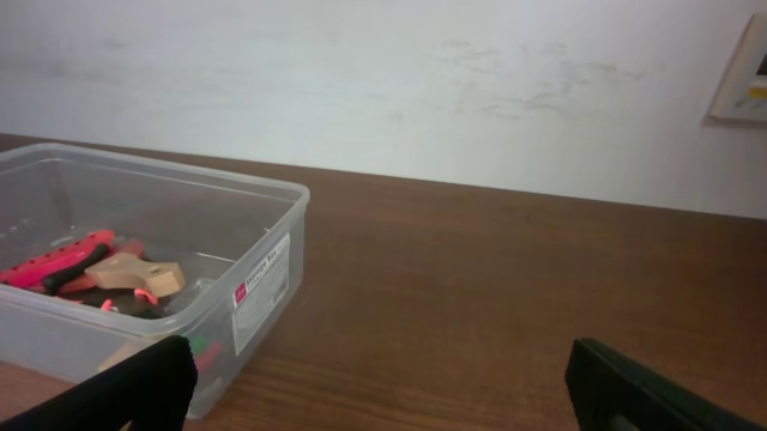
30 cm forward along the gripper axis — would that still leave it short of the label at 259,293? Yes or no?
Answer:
No.
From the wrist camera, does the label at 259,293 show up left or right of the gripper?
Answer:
Left.
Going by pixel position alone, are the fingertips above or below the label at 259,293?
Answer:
Below.
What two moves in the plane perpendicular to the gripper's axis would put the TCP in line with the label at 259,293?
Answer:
Left by 9.1 cm, then down by 10.3 cm.
